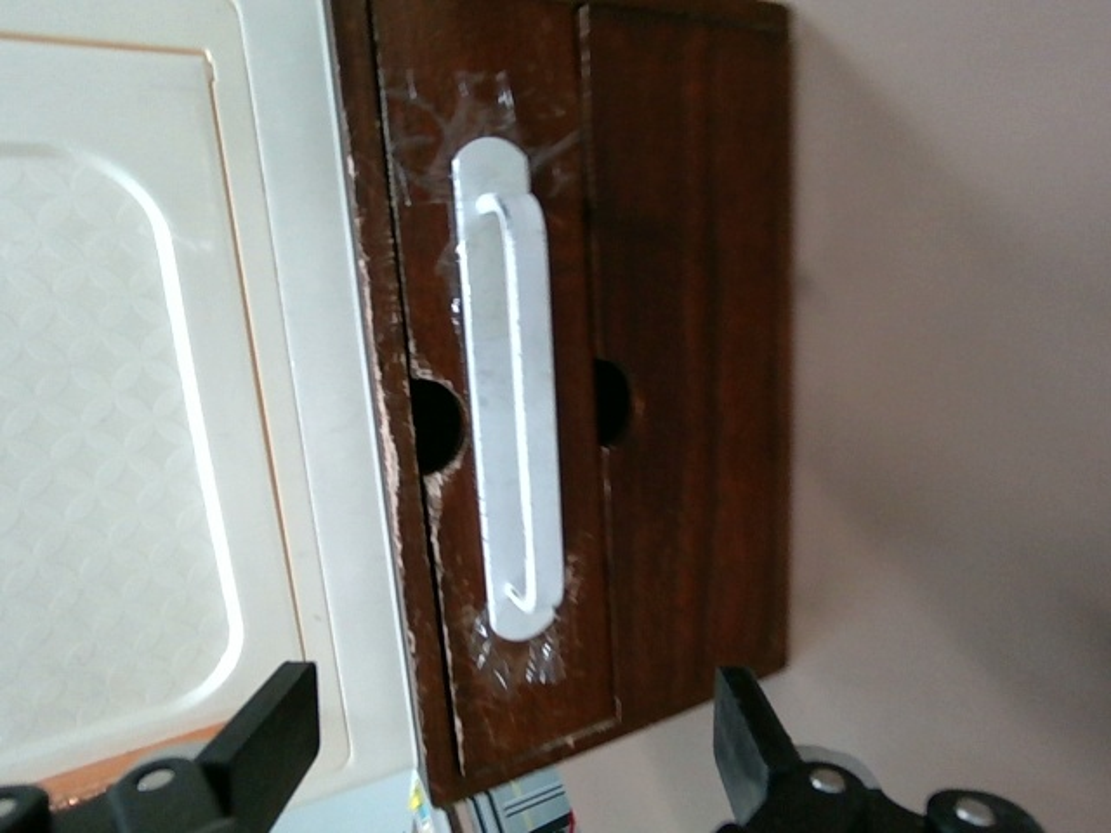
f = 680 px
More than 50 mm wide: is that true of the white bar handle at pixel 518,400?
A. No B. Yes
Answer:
A.
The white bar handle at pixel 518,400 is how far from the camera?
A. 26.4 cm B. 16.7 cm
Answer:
A.
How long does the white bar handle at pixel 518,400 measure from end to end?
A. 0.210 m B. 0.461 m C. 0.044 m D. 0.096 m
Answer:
A.
